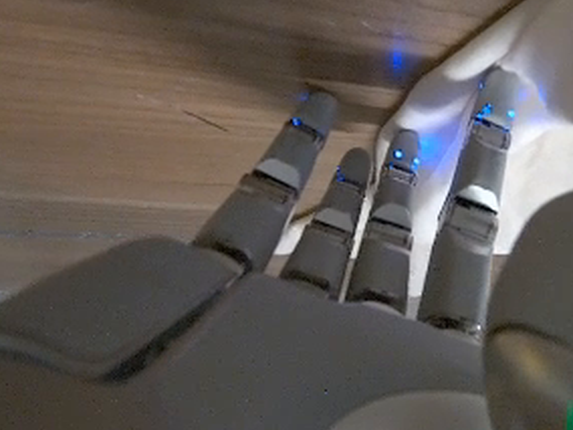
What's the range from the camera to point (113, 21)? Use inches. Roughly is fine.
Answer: It's 6 in away.
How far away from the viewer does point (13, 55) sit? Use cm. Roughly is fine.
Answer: About 17 cm from the camera.
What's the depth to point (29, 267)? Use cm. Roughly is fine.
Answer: 44 cm or so.
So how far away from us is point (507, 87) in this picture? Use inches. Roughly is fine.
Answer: 5 in or so.
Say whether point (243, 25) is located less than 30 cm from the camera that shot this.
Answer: Yes
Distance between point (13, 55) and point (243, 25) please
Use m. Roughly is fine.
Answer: Roughly 0.08 m.
